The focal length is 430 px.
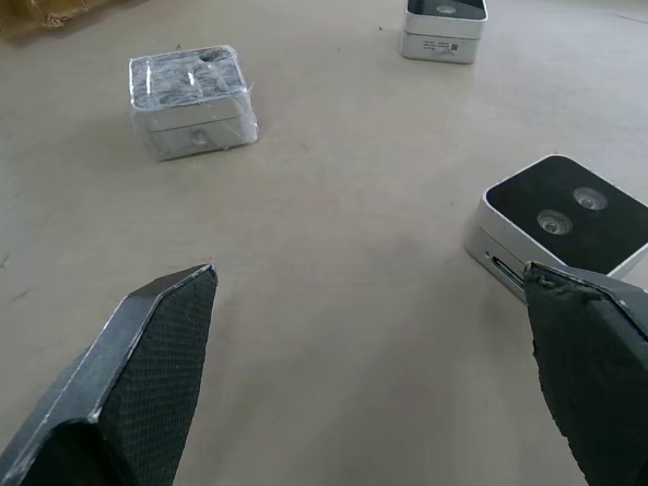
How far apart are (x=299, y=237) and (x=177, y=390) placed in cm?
8.0

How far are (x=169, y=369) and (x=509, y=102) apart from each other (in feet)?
0.663

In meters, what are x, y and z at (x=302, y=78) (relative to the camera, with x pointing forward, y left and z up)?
(0.222, 0.011, 0.085)

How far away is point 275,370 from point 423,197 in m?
0.087

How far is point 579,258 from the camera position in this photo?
11.4 cm

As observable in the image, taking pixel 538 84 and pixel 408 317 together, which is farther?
pixel 538 84

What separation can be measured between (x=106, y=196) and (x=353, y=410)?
4.67 inches

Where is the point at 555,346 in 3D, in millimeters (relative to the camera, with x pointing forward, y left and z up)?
(83, -45, -20)

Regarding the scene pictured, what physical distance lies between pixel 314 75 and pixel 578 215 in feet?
0.490

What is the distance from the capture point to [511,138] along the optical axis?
19.1 cm

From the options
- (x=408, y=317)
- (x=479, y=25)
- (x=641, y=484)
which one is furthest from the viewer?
(x=479, y=25)

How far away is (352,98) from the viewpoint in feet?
0.687

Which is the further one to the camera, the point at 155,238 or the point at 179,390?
the point at 155,238

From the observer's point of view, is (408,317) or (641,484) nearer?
(641,484)

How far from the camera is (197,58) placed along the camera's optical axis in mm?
186

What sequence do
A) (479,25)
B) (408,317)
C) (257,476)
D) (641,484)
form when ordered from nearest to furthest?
(641,484) < (257,476) < (408,317) < (479,25)

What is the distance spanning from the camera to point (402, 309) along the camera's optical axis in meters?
0.129

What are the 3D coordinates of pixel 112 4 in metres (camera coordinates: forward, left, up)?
(0.273, 0.134, 0.151)

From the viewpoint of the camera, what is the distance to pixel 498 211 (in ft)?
0.403

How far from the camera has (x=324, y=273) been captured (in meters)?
0.137

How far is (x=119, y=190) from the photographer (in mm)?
162

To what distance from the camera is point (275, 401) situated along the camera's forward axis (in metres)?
0.106
